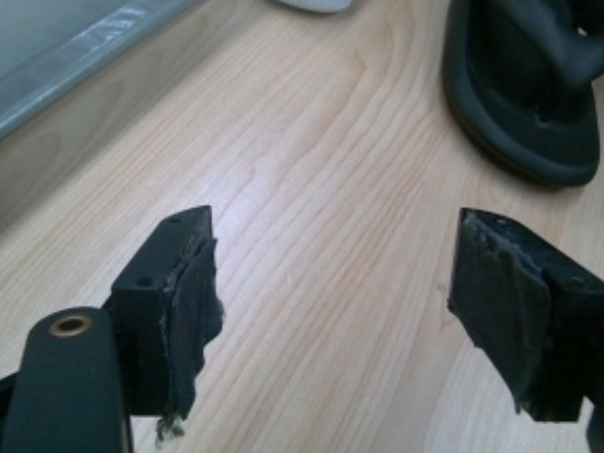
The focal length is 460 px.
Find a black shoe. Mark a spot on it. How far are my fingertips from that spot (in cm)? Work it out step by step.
Where the fingertips would meet: pixel (330, 243), depth ~ 11.2 cm
Black shoe: pixel (516, 99), depth ~ 30.3 cm
Forward = object depth - fingertip depth = 30.3 - 11.2 = 19.1 cm
Right of the fingertips ~ 14.2 cm
Down from the fingertips ~ -9.3 cm
Total distance = sqrt(forward**2 + right**2 + down**2) = sqrt(19.1**2 + 14.2**2 + (-9.3)**2) = 25.6 cm
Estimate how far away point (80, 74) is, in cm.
25.2
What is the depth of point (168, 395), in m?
0.077
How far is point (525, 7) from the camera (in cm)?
29.8
